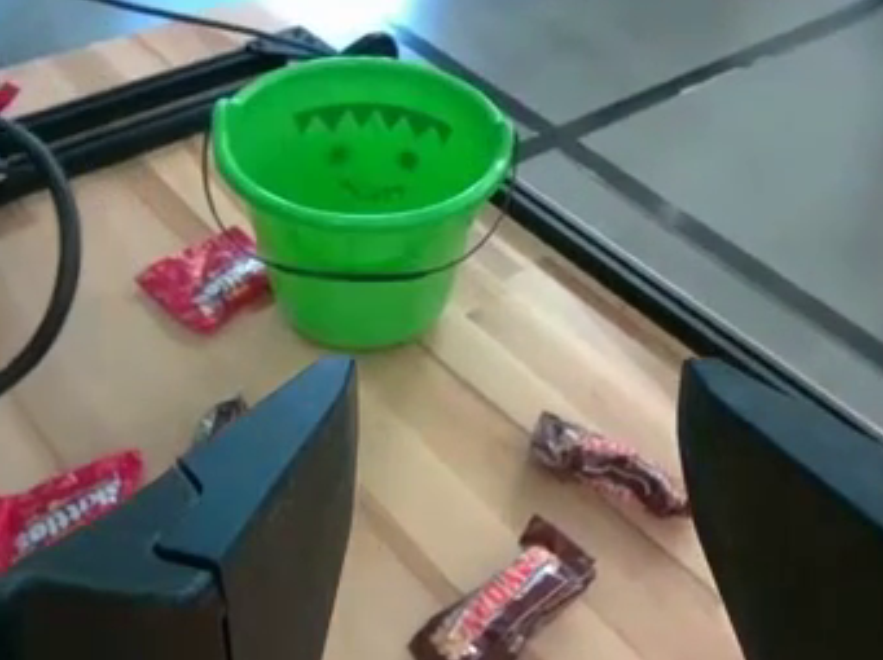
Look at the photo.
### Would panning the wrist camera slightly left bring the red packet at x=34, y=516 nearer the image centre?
yes

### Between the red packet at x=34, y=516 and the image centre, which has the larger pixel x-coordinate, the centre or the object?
the centre

